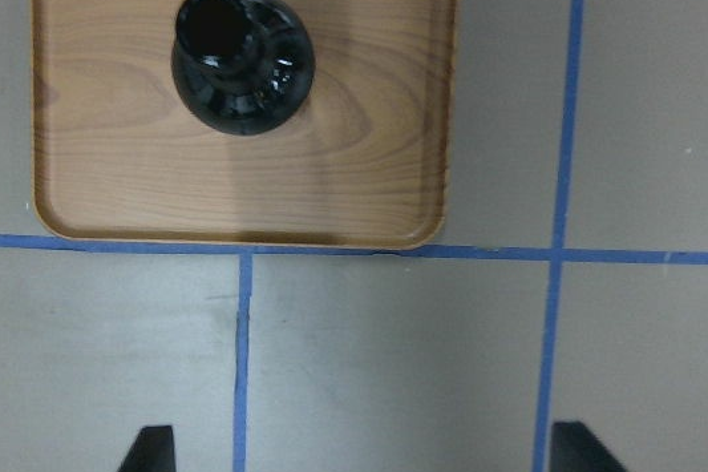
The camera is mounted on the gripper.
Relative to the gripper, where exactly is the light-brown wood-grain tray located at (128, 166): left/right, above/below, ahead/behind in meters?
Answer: left by 0.151 m; up by 0.062 m; forward by 0.314 m
